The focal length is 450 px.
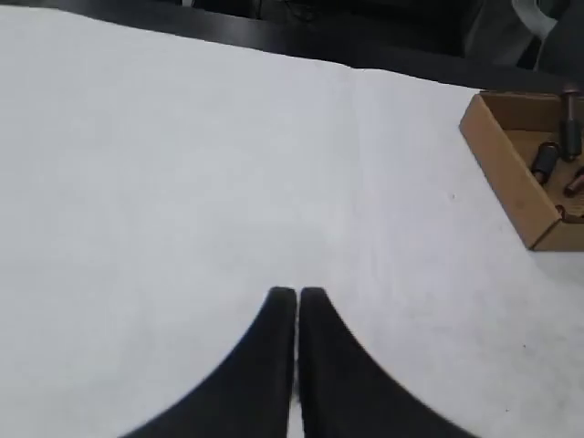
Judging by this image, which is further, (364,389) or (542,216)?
(542,216)

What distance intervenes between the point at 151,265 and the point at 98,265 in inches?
1.21

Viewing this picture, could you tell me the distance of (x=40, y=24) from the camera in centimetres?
44.4

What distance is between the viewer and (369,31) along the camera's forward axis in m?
2.136

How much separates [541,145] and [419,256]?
202 millimetres

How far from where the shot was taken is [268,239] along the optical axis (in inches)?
12.42

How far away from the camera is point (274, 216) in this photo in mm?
330

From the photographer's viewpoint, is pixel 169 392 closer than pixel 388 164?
Yes

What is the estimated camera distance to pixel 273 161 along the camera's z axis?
0.371 meters

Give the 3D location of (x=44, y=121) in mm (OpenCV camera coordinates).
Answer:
(-193, -60, 353)

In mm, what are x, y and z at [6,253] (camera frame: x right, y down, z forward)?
(-171, 32, 272)

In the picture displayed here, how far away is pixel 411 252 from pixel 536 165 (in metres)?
0.169

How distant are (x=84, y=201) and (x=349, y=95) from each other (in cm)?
27.0

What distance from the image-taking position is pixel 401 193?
0.372 metres

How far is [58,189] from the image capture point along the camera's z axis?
311 millimetres

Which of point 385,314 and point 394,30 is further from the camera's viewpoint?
point 394,30

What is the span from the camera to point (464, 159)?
0.418 meters

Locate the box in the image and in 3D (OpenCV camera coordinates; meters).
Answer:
(516, 185), at (0.180, -0.011, 0.367)
